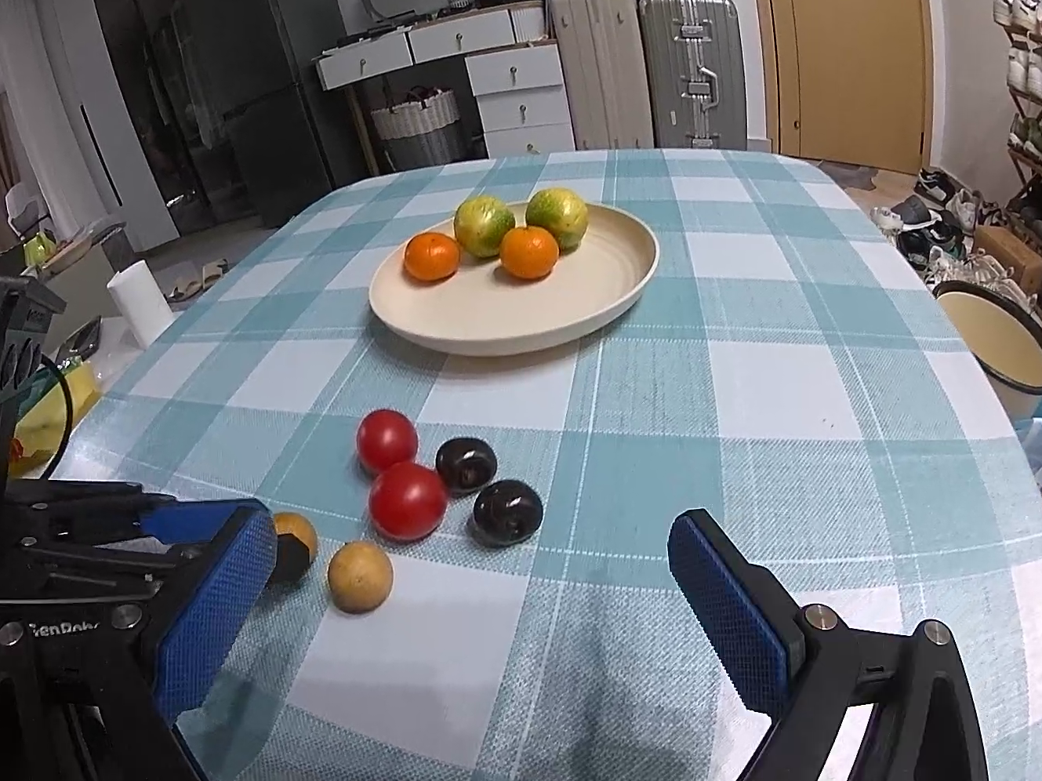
1. Does the red tomato at pixel (408, 503) come in wider than 40 mm?
no
2. Up or down in the image: which way must the red tomato at pixel (408, 503) move to reach the plate at pixel (481, 311)?
up
3. which direction does the white paper roll need to be dragged to reach the plate at pixel (481, 311), right or left?
right
4. The direction from the white paper roll to the red tomato at pixel (408, 503) in the image: down or up?
down
5. What depth direction, closer to the camera or farther from it, takes the red tomato at pixel (408, 503) to the plate at pixel (481, 311)?
farther
